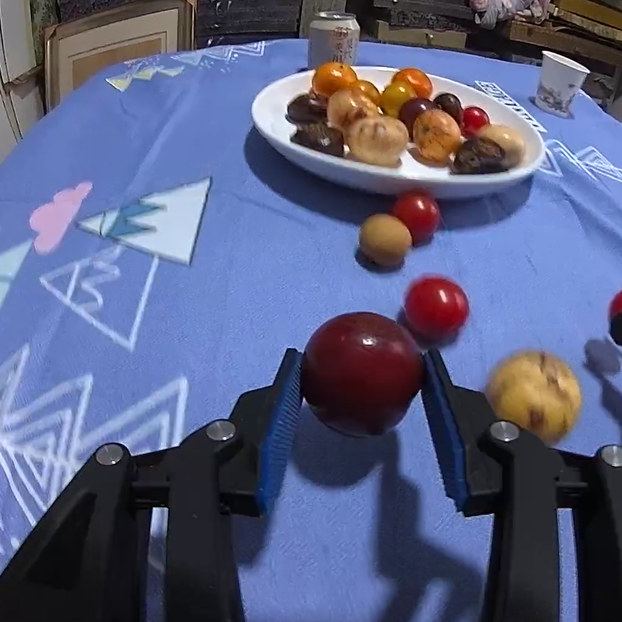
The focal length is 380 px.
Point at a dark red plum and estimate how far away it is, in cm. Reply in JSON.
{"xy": [362, 373], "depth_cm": 10.2}
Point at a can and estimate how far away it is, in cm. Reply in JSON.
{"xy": [334, 39], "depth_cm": 40.6}
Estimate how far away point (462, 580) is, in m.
0.103
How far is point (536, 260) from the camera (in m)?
0.237
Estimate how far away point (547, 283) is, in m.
0.223
